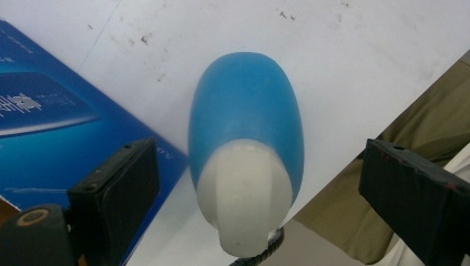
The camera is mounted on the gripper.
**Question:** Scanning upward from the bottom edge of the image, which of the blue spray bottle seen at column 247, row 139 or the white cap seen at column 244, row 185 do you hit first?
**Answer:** the white cap

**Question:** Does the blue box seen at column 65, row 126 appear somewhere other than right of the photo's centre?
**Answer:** yes

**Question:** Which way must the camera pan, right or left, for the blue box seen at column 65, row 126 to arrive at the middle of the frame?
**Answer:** left

